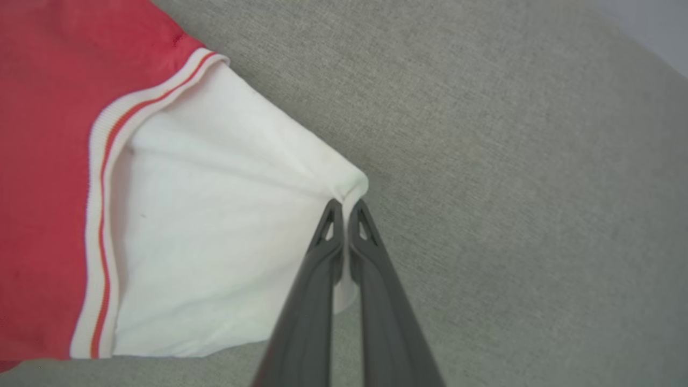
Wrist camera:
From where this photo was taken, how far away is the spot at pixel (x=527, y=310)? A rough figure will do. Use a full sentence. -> The z-distance from the camera to the spot at pixel (x=527, y=310) is 162 mm.
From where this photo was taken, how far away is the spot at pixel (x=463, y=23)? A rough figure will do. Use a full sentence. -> The z-distance from the camera to the spot at pixel (x=463, y=23) is 164 mm.
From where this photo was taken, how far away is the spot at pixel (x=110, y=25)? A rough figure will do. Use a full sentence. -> The z-distance from the camera to the spot at pixel (x=110, y=25) is 139 mm.
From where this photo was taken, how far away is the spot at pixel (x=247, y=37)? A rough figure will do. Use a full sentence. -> The z-distance from the camera to the spot at pixel (x=247, y=37) is 146 mm.
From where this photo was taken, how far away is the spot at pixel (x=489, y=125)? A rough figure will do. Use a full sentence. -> The z-distance from the camera to the spot at pixel (x=489, y=125) is 161 mm.
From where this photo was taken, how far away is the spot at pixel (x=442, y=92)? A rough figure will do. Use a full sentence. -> The z-distance from the camera to the spot at pixel (x=442, y=92) is 158 mm.
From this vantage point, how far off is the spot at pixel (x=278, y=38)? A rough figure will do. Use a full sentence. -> The camera is separated from the spot at pixel (x=278, y=38) by 148 mm.
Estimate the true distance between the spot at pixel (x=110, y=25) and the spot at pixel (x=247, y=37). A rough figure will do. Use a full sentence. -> Between the spot at pixel (x=110, y=25) and the spot at pixel (x=247, y=37), the distance is 78 mm.
